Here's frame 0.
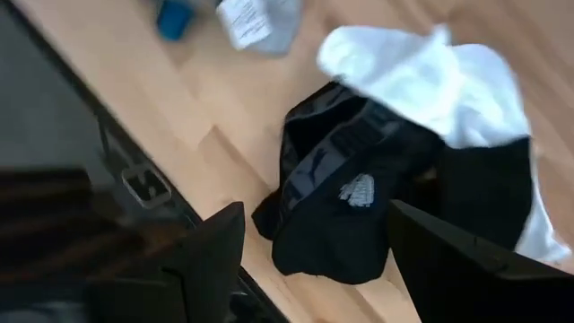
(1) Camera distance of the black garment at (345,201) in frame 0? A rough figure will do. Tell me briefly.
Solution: That's 27 cm.
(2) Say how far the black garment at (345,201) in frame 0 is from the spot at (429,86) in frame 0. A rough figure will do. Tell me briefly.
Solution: Straight line: 12 cm.
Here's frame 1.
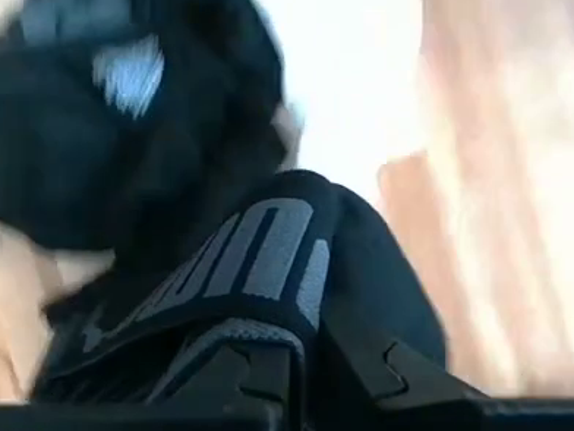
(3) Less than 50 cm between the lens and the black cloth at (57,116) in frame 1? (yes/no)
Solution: Yes
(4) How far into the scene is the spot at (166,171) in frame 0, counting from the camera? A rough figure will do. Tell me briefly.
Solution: It's 36 cm away.
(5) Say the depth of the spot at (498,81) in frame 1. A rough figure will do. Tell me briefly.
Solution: Around 29 cm.
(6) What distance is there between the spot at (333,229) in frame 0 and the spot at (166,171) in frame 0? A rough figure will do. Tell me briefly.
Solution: Straight line: 22 cm.
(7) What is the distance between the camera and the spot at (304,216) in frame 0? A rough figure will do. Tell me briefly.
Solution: Depth: 27 cm.
